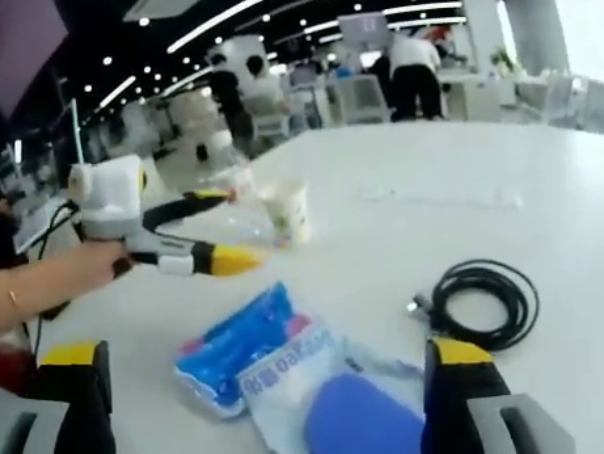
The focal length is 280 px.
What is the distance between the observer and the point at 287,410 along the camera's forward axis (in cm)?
18.6

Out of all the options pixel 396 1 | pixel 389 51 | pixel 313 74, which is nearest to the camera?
pixel 389 51

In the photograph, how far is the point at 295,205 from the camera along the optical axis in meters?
0.38

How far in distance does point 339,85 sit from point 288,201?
2445mm

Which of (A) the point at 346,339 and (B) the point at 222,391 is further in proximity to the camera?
(A) the point at 346,339

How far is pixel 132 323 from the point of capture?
12.46 inches

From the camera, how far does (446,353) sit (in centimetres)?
8.7

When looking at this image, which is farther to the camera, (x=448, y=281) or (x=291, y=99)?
(x=291, y=99)

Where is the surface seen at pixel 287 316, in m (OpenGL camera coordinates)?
(-0.013, -0.090, -0.269)

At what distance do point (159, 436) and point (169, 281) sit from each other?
259mm

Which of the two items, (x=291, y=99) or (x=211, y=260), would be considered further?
(x=291, y=99)

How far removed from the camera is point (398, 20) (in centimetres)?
430.8

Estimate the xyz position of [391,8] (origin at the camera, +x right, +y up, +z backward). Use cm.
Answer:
(206.7, 452.3, -432.0)

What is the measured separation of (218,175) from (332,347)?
1.024ft

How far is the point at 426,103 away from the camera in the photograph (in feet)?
6.12

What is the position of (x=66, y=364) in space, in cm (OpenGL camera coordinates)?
(-7.8, -4.8, -6.1)

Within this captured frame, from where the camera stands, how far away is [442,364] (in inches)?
3.20

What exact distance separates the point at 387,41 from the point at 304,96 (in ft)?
4.34

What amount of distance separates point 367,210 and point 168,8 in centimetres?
363.8

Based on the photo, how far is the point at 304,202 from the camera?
0.39m

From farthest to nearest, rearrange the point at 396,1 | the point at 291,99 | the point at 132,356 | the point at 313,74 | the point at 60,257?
the point at 396,1 > the point at 313,74 > the point at 291,99 > the point at 132,356 > the point at 60,257

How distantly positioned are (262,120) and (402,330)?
117.73 inches

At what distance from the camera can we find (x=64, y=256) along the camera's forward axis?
20.4cm
